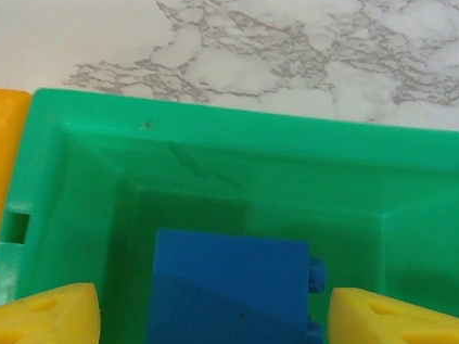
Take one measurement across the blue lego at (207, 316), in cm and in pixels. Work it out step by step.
Actual span ≈ 4.1 cm
Endpoints: (148, 312), (317, 326)
Span in the image = sqrt((317 - 148)^2 + (326 - 312)^2) = 170 px
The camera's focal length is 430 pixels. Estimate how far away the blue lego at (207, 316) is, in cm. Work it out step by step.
Distance from the camera = focal length * actual span / span in the image = 430 * 4.1 / 170 = 10.4 cm
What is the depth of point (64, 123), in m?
0.105
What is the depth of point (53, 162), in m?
0.104
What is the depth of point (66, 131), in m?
0.107
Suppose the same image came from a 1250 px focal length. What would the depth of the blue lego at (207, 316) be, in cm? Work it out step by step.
Distance from the camera = focal length * actual span / span in the image = 1250 * 4.1 / 170 = 30.1 cm
